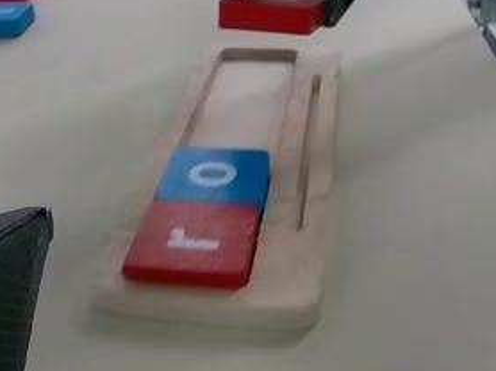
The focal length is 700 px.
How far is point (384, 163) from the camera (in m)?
0.231
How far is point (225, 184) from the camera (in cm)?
20.6
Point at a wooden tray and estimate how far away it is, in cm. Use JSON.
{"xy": [261, 98], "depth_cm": 26.8}
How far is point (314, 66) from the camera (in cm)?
28.5
